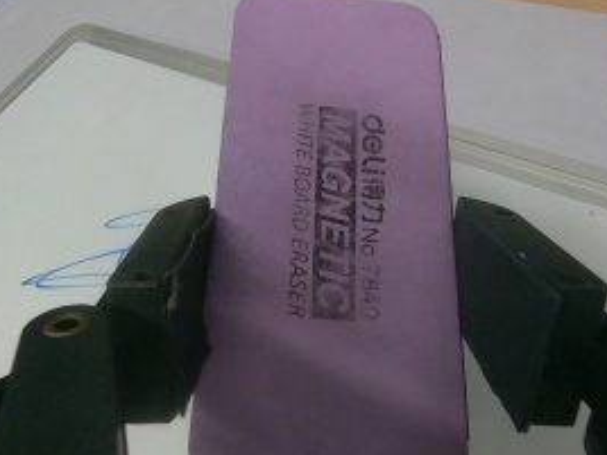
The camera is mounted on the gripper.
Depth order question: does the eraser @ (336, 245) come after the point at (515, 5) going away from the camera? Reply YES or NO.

NO

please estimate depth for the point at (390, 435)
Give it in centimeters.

~8.4 centimeters

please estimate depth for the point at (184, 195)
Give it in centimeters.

~25.3 centimeters

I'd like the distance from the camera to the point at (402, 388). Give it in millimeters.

~86 millimeters

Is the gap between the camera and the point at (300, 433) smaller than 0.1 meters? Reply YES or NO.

YES

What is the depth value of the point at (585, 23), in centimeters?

~26.1 centimeters

